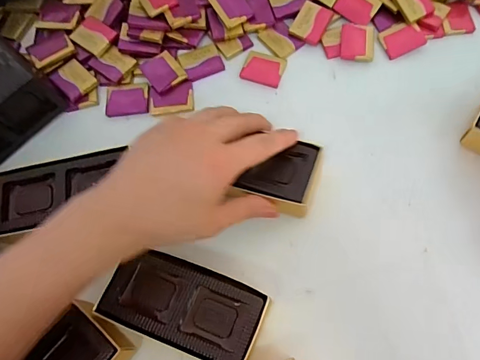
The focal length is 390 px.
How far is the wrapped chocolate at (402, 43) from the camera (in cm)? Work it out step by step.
Edges: (385, 52), (424, 32)
True size ≈ 4.3 cm
Size in pixels = √((424 − 385)² + (52 − 32)²) = 44 px
Depth = focal length × true size ÷ size in pixels = 390 × 4.3 ÷ 44 = 38.1 cm
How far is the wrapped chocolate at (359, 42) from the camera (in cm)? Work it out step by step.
Edges: (356, 24), (356, 61)
True size ≈ 3.7 cm
Size in pixels = 61 − 24 = 37 px
Depth = focal length × true size ÷ size in pixels = 390 × 3.7 ÷ 37 = 39.0 cm
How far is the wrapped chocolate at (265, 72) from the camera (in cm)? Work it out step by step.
Edges: (243, 63), (282, 75)
True size ≈ 4.0 cm
Size in pixels = √((282 − 243)² + (75 − 63)²) = 41 px
Depth = focal length × true size ÷ size in pixels = 390 × 4.0 ÷ 41 = 38.0 cm
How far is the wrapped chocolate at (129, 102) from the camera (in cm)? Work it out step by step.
Edges: (106, 100), (148, 100)
True size ≈ 4.0 cm
Size in pixels = 148 − 106 = 42 px
Depth = focal length × true size ÷ size in pixels = 390 × 4.0 ÷ 42 = 37.1 cm
